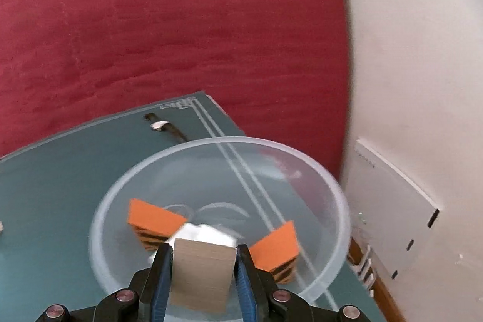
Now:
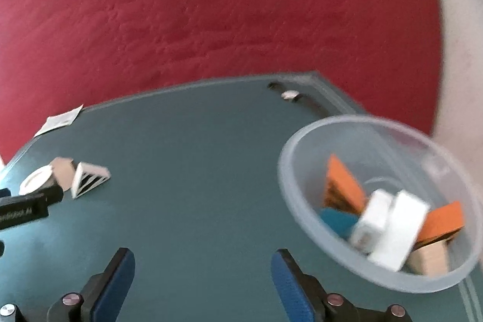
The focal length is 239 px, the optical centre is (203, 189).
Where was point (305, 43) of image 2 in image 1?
[190, 65]
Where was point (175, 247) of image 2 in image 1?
[34, 289]
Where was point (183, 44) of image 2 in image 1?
[74, 86]
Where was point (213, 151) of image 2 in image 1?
[75, 198]
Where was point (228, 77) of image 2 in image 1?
[117, 113]
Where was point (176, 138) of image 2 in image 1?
[53, 188]
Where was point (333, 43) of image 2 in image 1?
[220, 59]
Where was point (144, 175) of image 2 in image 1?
[24, 227]
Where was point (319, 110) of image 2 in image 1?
[181, 137]
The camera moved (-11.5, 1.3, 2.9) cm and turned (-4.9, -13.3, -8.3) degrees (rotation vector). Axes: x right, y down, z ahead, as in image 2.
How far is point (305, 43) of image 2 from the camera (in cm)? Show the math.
Match in image 1: (190, 65)
Lens distortion: too large to triangulate
Depth by eye: about 46.8 cm
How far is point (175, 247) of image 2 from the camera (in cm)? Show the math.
Match in image 1: (34, 289)
Lens distortion: too large to triangulate
Depth by eye: about 20.1 cm
